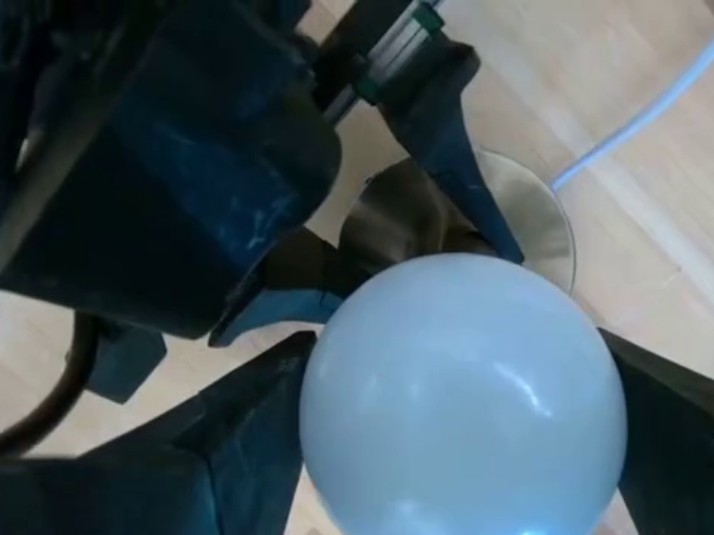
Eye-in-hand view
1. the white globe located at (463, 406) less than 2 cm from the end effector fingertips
No.
